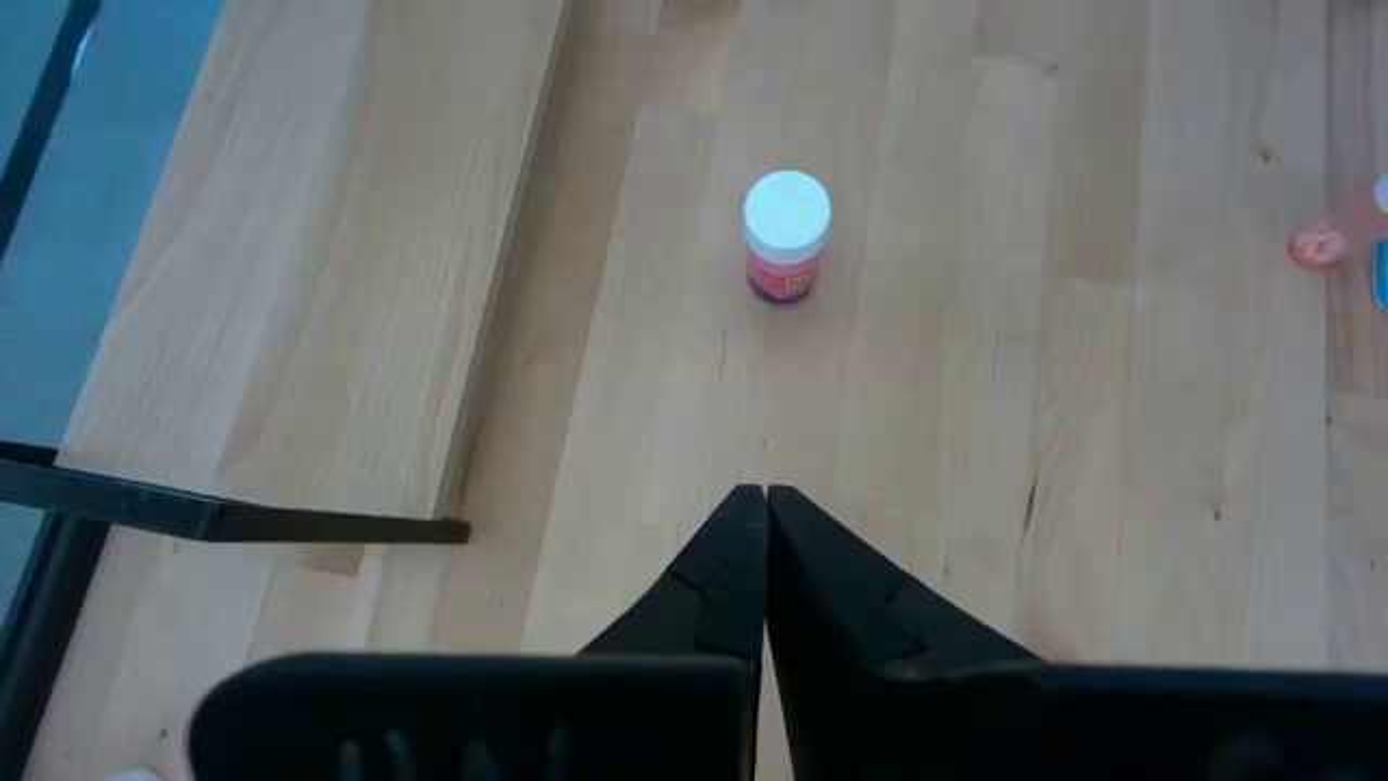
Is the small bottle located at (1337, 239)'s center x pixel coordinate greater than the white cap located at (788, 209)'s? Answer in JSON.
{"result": "yes"}

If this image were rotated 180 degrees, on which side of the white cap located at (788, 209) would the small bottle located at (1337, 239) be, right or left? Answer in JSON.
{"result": "left"}

